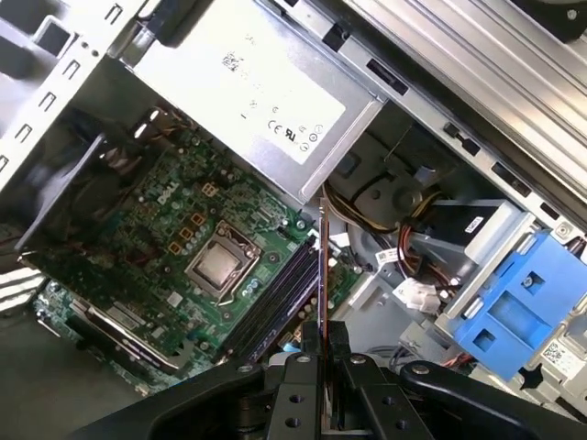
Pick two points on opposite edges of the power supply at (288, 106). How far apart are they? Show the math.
True size ≈ 11.5 cm
Endpoints: (191, 30), (346, 151)
Apparent size = √((346 - 191)² + (151 - 30)²) = 197 px
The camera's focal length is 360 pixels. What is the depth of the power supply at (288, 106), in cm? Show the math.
Depth = focal length × true size / apparent size = 360 × 11.5 / 197 = 21.0 cm
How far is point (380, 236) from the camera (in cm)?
36.1
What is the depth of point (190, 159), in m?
0.36
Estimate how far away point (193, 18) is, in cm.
21.0
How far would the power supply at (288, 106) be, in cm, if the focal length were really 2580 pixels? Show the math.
Depth = focal length × true size / apparent size = 2580 × 11.5 / 197 = 150.6 cm
